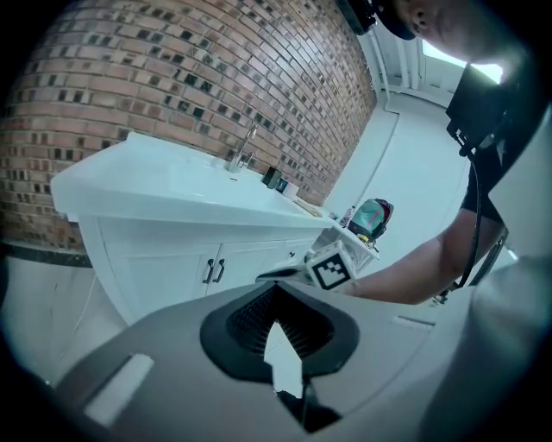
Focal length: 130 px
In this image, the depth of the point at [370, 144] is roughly 1.344 m.
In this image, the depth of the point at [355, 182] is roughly 1.474 m.
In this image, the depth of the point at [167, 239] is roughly 0.241 m.
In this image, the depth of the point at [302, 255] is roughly 0.850 m.
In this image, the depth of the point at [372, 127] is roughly 1.307 m.
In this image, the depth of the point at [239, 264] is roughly 0.466 m.
